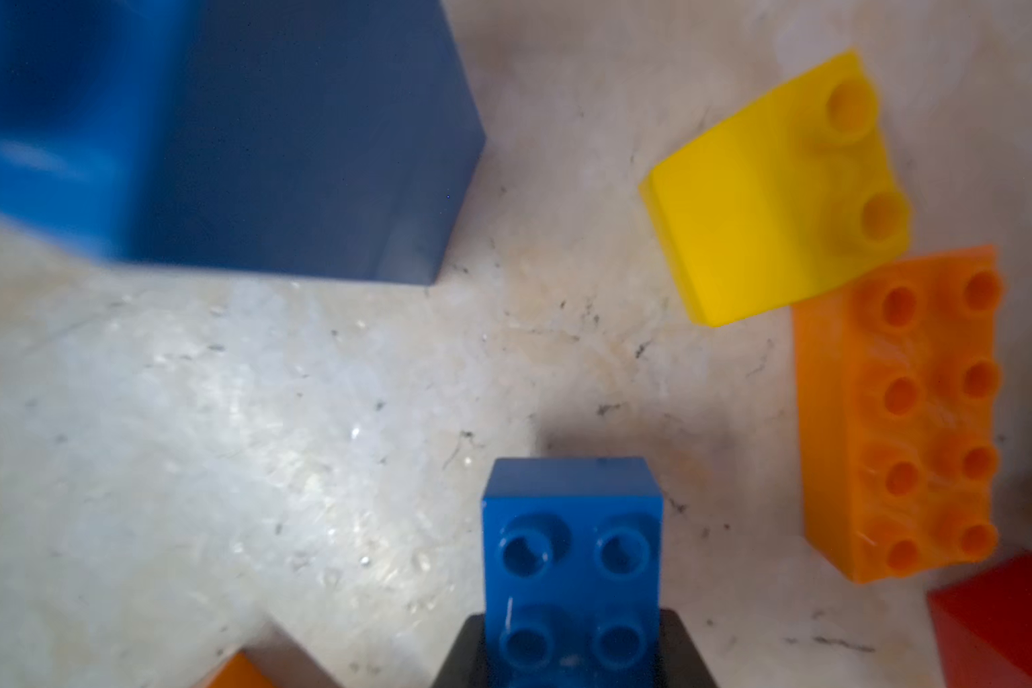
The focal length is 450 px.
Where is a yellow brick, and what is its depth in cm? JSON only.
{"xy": [779, 211], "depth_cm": 8.0}
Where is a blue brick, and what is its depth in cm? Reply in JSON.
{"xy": [569, 514], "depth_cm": 8.2}
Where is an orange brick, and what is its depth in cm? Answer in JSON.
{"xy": [895, 369], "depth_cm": 9.4}
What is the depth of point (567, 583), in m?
0.083
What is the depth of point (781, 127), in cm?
7.6
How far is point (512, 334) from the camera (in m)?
0.107
